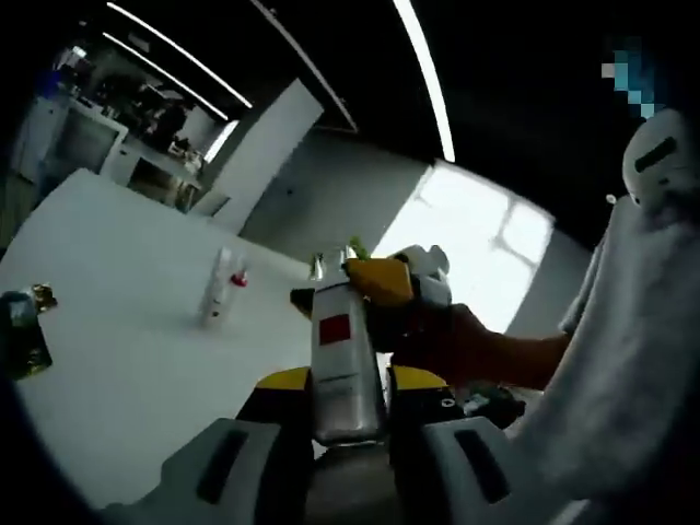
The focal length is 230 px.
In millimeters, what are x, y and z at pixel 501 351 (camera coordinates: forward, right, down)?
(202, 161, 98)

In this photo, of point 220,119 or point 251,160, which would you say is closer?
point 251,160

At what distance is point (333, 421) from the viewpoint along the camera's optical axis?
0.233 ft

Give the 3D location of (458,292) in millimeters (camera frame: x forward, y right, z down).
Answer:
(2251, 1102, 320)

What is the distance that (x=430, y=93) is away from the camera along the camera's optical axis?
1.501 metres

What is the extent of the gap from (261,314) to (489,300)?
2233mm

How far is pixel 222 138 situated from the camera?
4.587m

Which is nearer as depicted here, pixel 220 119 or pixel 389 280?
pixel 389 280

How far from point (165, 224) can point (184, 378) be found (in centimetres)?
70.7

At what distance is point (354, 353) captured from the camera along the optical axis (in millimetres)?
95

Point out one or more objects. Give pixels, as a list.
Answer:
- table (120, 361)

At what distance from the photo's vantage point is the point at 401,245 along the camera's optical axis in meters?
2.638

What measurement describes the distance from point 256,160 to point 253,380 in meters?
2.841

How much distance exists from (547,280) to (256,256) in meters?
2.688

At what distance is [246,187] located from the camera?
2654 millimetres

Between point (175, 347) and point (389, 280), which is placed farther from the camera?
point (175, 347)

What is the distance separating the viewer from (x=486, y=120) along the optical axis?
1.821 meters

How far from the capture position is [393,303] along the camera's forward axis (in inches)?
5.19
